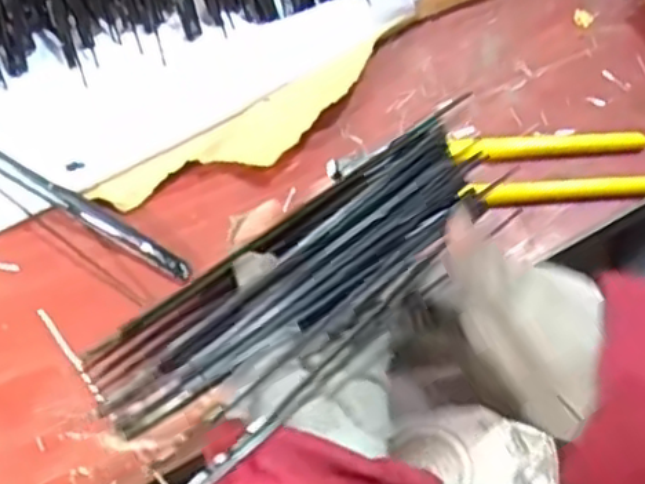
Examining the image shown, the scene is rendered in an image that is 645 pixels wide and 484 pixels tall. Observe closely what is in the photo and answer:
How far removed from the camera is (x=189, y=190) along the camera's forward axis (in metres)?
0.541

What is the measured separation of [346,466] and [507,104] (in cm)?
29.7

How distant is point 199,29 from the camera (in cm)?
58.5

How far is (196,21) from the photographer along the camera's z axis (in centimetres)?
58.3

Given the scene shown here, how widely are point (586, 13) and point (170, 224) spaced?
30.6 cm

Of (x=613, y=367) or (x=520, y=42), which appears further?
(x=520, y=42)

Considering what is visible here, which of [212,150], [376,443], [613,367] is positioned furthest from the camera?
[212,150]

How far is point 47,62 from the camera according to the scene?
591 mm

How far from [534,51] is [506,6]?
3.9cm

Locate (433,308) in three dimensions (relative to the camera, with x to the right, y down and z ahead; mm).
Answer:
(53, 31, 404)

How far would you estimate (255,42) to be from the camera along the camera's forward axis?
56.7 centimetres

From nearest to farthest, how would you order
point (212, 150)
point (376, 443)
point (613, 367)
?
point (613, 367) → point (376, 443) → point (212, 150)

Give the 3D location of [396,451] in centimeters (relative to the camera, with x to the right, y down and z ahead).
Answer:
(7.1, 20.1, 82.0)

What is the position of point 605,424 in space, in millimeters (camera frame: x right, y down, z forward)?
(117, 76, 346)

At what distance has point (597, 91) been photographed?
54.4 centimetres

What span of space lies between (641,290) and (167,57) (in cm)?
35.8

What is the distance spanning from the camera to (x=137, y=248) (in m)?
0.526

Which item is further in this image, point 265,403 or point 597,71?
point 597,71

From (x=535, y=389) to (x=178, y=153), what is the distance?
0.277m

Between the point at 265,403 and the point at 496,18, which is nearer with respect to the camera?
the point at 265,403

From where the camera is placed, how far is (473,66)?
55.4 cm

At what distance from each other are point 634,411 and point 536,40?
30.5 centimetres

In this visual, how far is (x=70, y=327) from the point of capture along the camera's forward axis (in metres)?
0.521
